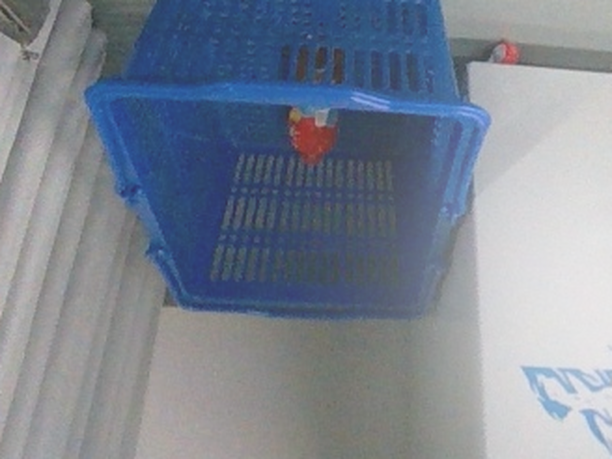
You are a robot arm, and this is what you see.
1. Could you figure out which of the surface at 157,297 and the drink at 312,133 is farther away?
the surface at 157,297
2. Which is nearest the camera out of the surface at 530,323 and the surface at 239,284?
the surface at 530,323
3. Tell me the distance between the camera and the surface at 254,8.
about 28.7 in
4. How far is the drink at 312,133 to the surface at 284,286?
about 8.0 in
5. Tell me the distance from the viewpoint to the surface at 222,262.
about 39.4 in
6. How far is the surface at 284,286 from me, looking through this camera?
about 39.0 in
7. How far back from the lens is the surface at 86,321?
about 35.3 in
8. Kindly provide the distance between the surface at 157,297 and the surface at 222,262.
about 8.4 in
